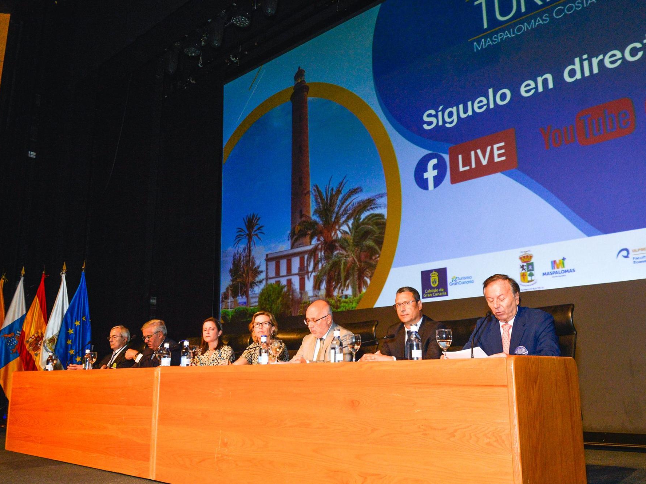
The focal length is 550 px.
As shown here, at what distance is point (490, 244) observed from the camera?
374cm

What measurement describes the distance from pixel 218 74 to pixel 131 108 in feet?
4.65

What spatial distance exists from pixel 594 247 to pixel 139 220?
4904 mm

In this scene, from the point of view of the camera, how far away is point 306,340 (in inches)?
135

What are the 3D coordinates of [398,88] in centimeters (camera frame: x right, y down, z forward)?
(60, -123, 443)

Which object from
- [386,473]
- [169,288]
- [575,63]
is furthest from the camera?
[169,288]

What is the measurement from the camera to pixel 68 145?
6717 mm

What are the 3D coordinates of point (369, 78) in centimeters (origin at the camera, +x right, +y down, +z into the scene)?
(40, -138, 466)

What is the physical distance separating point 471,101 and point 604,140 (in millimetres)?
972

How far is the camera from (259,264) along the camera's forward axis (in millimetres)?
5208

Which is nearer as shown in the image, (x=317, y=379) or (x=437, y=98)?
(x=317, y=379)

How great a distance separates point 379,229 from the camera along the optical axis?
4375 millimetres

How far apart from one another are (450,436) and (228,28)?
528 cm

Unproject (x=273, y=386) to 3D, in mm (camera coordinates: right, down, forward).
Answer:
(-179, 529, 2025)

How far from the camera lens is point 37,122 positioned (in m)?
6.46

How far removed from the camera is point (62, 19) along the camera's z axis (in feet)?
21.9

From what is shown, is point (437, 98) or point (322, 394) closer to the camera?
point (322, 394)

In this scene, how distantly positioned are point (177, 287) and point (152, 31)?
270 cm

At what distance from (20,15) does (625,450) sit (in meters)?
7.22

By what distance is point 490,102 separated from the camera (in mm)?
3860

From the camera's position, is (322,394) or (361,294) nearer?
(322,394)

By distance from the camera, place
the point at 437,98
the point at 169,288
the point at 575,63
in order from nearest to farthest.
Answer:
the point at 575,63 → the point at 437,98 → the point at 169,288

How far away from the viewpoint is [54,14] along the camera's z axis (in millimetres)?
6609
